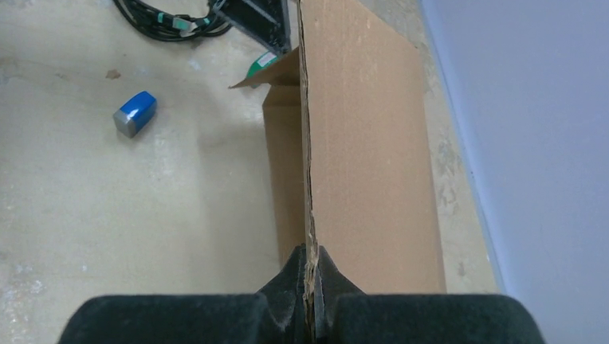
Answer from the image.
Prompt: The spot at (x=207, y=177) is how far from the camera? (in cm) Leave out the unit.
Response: 46.2

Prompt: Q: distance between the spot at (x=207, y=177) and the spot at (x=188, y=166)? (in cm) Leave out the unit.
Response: 2.9

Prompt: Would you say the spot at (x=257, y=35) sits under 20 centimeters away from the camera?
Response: no

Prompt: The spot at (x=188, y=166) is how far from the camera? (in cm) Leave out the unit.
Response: 45.8

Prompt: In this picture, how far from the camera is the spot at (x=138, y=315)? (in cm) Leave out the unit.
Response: 3.4

